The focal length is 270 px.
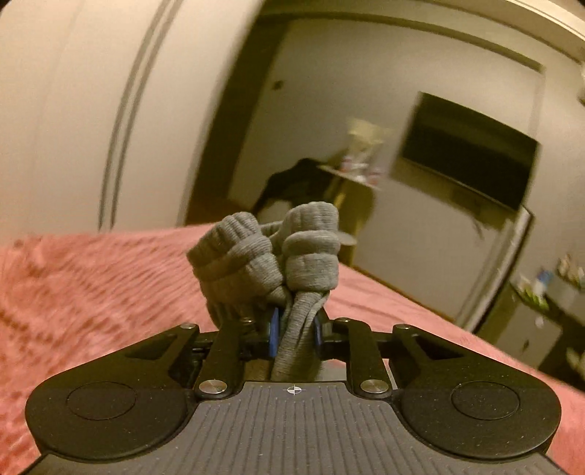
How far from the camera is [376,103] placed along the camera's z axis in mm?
1835

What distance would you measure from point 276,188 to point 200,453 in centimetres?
193.9

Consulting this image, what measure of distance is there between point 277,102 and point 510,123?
1979mm

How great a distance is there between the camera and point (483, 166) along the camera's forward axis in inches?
56.74

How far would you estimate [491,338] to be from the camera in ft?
4.102

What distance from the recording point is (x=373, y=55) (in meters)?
1.780

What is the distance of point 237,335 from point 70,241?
0.487m

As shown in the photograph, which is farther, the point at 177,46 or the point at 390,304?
the point at 177,46

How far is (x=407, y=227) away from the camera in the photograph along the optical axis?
184.5 cm

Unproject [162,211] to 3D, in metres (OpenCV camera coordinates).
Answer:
(-0.702, -0.184, 1.345)

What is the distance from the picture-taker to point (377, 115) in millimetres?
1849

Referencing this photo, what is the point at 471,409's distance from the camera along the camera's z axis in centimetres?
4.6

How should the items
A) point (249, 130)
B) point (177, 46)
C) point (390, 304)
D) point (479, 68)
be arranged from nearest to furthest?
point (390, 304)
point (177, 46)
point (479, 68)
point (249, 130)

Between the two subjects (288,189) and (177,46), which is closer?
(177,46)

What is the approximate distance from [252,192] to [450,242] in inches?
69.38

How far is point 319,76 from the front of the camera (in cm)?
205.4

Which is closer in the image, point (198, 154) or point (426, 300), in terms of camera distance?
point (198, 154)

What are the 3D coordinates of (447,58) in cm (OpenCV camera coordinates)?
(115.2, -141.0, 147.3)

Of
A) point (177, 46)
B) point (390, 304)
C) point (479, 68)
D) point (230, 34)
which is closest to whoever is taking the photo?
point (390, 304)

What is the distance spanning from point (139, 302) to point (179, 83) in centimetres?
116.7

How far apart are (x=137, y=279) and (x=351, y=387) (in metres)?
0.409

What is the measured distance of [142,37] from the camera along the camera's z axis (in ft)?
2.564

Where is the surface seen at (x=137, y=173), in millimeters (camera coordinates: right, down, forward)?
(-740, -344, 1120)
